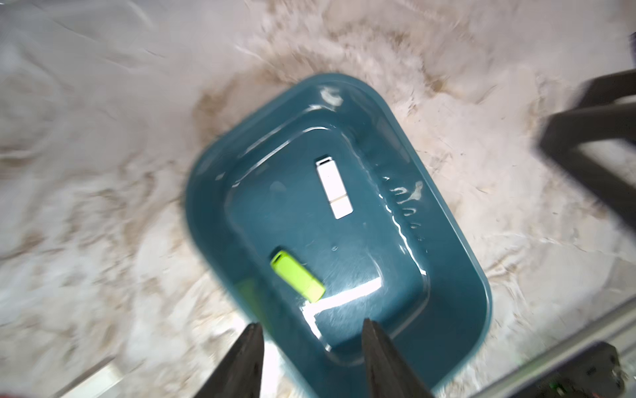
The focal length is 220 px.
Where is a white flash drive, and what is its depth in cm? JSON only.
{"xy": [325, 165], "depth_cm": 21.2}
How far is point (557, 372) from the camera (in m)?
0.271
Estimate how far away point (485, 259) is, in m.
0.256
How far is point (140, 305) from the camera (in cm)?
20.2
